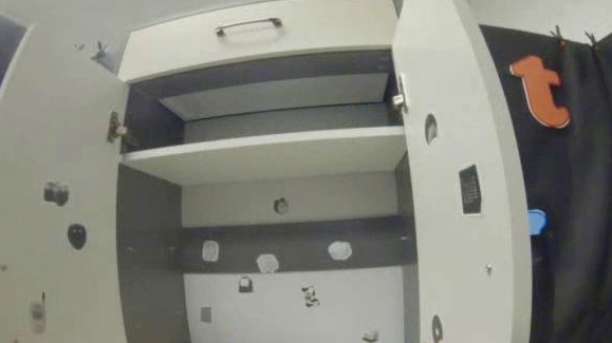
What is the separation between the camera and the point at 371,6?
561 mm

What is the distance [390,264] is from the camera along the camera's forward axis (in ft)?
2.344

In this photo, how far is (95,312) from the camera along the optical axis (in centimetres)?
39.2

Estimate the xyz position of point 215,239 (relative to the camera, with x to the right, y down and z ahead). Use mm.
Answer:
(-215, 176, 757)

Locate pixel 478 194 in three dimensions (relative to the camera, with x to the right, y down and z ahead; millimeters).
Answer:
(133, 17, 237)

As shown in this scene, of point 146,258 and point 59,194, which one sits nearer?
point 59,194

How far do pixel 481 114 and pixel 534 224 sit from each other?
29.98 inches

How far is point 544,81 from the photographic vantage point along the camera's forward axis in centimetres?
86.9

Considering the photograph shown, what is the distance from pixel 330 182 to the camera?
0.778 meters

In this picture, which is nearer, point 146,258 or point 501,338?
point 501,338

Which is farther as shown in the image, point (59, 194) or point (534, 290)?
point (534, 290)

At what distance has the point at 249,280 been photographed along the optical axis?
2.402 ft

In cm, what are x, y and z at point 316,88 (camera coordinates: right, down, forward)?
(2.1, -19.9, 68.7)

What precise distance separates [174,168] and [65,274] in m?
0.321

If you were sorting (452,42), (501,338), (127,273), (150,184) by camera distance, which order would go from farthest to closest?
(150,184) → (127,273) → (452,42) → (501,338)

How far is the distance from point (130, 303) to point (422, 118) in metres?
0.568

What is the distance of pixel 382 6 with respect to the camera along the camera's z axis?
1.836 ft

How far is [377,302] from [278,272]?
24.1 centimetres

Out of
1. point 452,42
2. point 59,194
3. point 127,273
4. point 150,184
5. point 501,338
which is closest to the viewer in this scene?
point 501,338

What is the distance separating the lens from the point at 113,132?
20.19 inches

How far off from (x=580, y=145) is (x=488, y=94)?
3.054ft

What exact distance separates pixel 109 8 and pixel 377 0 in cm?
244.1

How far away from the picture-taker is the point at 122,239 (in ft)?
1.674
